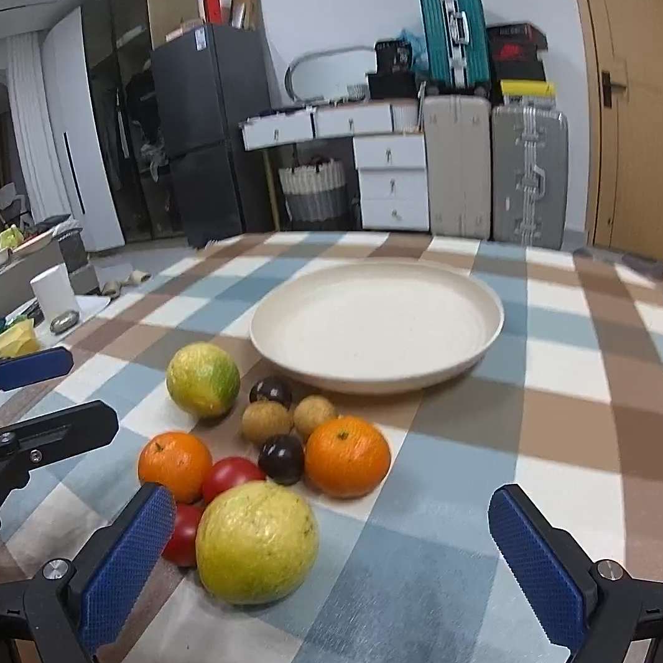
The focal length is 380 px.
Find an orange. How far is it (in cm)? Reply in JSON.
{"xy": [346, 459], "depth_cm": 18.2}
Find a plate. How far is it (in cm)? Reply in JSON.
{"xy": [377, 327], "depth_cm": 33.0}
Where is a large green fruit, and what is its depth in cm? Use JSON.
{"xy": [257, 535], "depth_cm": 13.5}
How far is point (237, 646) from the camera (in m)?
0.134
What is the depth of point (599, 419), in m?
0.213
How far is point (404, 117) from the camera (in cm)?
152.1
